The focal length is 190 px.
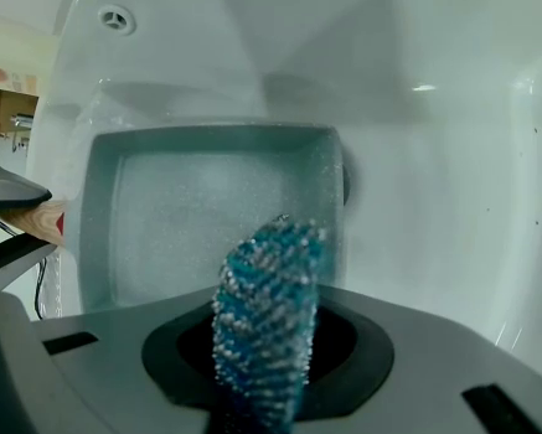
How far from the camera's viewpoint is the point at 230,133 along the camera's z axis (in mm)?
118

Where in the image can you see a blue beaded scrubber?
(268, 305)

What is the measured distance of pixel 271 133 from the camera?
0.12m

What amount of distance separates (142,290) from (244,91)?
0.20 meters

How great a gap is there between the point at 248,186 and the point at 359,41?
0.12 metres

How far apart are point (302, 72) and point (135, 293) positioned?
22.6cm

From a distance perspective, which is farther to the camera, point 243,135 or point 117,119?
point 117,119

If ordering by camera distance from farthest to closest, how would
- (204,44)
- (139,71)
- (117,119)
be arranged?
(117,119)
(139,71)
(204,44)

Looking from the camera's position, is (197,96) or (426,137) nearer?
(426,137)

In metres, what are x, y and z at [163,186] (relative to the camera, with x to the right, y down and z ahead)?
(-0.093, -0.024, 0.147)

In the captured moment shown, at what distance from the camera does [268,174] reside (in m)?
0.14

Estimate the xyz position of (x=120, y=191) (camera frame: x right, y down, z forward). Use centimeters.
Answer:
(-14.1, -2.0, 14.8)

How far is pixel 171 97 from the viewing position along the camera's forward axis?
0.14 m

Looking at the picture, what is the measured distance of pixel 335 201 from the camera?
109mm

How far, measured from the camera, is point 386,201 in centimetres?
10.3

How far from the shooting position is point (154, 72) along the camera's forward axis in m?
0.11

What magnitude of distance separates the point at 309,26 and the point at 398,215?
11.7 centimetres

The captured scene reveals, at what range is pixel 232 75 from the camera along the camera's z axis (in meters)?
0.11
